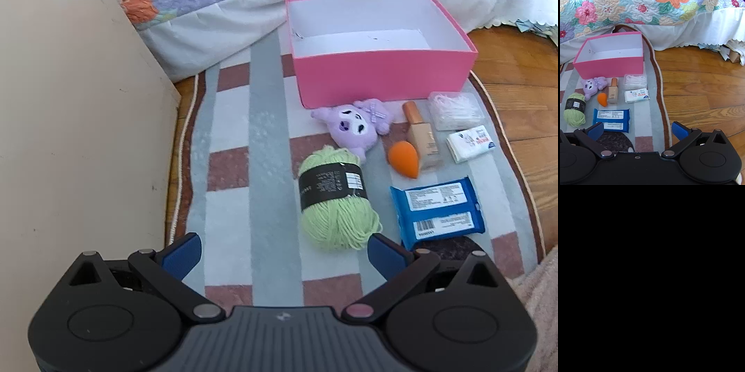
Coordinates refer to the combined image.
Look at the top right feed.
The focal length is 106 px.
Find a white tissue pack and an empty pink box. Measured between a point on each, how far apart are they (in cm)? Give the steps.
White tissue pack: pixel (636, 95), depth ≈ 37.8 cm
Empty pink box: pixel (610, 68), depth ≈ 39.3 cm
Difference across the image ≈ 14.9 cm
Depth difference = 39.3 − 37.8 = 1.5 cm
Total distance = √(difference across the image² + depth difference²) = √(14.9² + 1.5²) = 15.0 cm
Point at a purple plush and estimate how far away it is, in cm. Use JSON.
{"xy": [593, 86], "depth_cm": 38.9}
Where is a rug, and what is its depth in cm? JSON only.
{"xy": [652, 121], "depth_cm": 35.4}
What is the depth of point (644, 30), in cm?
45.3
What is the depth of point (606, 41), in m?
0.480
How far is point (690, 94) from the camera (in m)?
0.406
